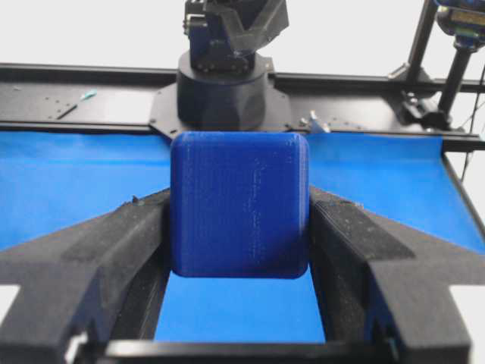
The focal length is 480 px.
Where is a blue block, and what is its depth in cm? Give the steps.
Position in the image: (239, 208)
Opposite edges: (239, 133), (239, 277)
Size in the image = 277 − 133 = 144 px
Actual size ≈ 4.0 cm
Distance from the camera = focal length × actual size / size in the image = 480 × 4.0 / 144 = 13.3 cm
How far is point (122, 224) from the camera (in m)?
0.118
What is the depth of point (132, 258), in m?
0.109
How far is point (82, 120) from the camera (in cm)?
69.8
